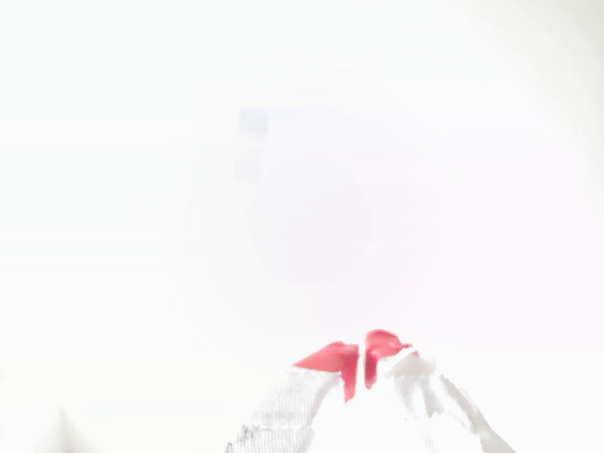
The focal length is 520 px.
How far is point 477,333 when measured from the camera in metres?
0.395

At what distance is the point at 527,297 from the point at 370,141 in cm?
18.2

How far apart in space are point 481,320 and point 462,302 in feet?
0.081

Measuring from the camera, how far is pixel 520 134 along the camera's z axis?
1.183 ft

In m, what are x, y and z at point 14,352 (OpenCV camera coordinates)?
(-0.283, 0.121, 0.415)

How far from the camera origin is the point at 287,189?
14.89 inches

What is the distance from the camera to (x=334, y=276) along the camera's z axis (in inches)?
15.41

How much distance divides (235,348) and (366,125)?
0.204 meters

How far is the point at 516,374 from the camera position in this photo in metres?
0.399

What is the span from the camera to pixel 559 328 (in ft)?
1.272

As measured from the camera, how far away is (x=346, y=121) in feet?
1.193

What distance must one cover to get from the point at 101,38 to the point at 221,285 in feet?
0.720

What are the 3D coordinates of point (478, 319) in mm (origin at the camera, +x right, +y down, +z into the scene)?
(141, 74, 391)

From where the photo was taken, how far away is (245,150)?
0.371 meters

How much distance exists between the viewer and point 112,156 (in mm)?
377

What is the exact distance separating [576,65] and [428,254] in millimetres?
199

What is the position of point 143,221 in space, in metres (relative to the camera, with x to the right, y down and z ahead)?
(-0.124, -0.004, 0.389)

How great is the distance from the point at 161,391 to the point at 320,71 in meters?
0.303
